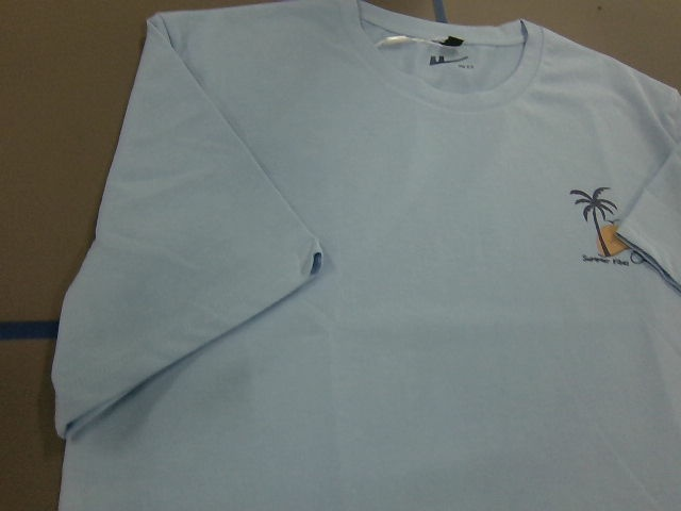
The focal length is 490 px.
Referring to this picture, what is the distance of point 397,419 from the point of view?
29.0cm

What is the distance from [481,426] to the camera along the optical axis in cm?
29.9

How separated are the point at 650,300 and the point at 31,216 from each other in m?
0.421

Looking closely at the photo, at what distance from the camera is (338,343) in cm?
30.0

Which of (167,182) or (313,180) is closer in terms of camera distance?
(167,182)

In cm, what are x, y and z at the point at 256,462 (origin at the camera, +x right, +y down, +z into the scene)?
(-4.5, 10.9, 26.4)

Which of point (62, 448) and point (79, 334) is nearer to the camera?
point (62, 448)

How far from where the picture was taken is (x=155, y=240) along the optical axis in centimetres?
29.8

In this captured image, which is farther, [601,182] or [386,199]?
[601,182]

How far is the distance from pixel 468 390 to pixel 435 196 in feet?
0.450

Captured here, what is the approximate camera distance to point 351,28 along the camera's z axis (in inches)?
15.98

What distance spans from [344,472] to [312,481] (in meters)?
0.018

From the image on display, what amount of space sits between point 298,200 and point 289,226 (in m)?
0.020

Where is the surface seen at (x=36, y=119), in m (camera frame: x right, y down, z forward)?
(-0.192, -0.088, 0.312)

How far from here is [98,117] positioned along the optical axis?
0.323 meters

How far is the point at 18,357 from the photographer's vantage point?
10.16 inches

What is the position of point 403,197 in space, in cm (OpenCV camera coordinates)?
(4.5, -4.3, 35.2)

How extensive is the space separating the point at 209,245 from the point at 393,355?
13.2cm

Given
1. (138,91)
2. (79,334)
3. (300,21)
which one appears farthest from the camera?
(300,21)

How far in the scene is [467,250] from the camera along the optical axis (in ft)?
1.137

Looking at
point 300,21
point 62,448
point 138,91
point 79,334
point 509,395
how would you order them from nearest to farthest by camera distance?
point 62,448
point 79,334
point 509,395
point 138,91
point 300,21

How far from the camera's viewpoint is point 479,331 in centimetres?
32.4

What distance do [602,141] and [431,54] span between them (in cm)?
16.4
